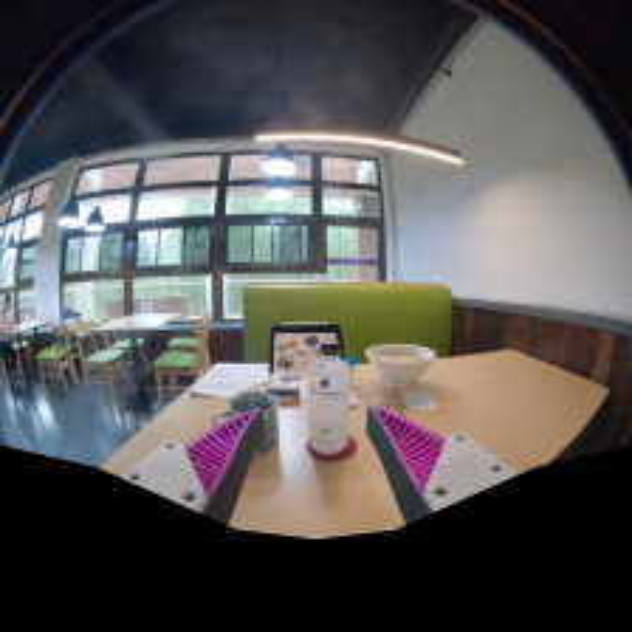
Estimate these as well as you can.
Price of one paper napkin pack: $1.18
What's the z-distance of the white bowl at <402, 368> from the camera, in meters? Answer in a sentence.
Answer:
Looking through the camera, the white bowl at <402, 368> is about 0.59 meters away.
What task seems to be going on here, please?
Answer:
Possibly picking up or placing the white bottle
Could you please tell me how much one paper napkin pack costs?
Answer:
One paper napkin pack costs $1.18.
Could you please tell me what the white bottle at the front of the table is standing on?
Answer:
A round red coaster
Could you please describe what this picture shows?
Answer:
A gripper with two purple-ribbed fingers faces a wooden table in a restaurant-like room, with several items on the table, a green bench seat behind it and large windows in the background.
